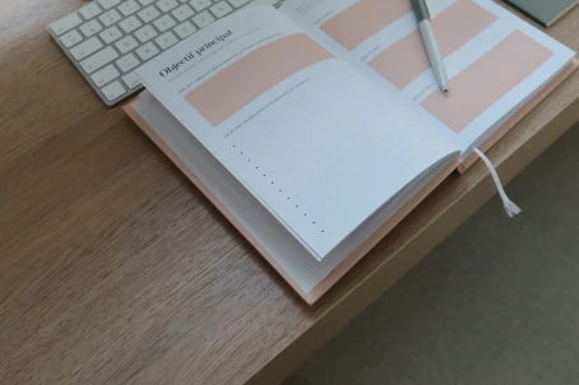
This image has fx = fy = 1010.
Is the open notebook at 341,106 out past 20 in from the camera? Yes.
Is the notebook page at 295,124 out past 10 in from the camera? Yes.
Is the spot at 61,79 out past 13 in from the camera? Yes.
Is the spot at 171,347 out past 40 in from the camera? No.
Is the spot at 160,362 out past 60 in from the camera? No.
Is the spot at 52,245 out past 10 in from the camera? Yes.
